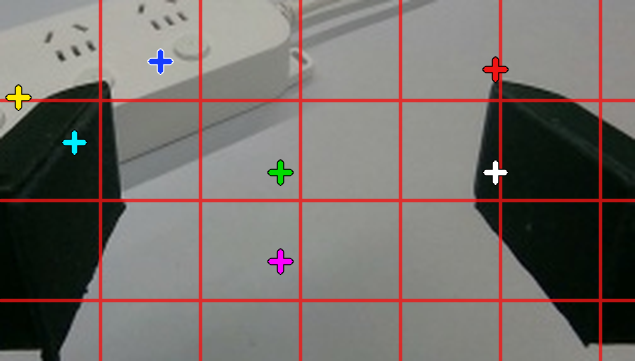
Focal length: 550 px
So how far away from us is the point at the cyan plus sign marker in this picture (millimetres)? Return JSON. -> {"result_mm": 84}
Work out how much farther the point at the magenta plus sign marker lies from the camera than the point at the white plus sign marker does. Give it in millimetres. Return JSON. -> {"result_mm": 91}
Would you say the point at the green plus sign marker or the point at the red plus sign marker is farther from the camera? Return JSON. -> {"result": "point at the red plus sign marker"}
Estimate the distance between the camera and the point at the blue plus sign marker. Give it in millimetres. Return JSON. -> {"result_mm": 210}
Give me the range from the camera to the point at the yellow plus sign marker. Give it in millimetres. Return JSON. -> {"result_mm": 190}
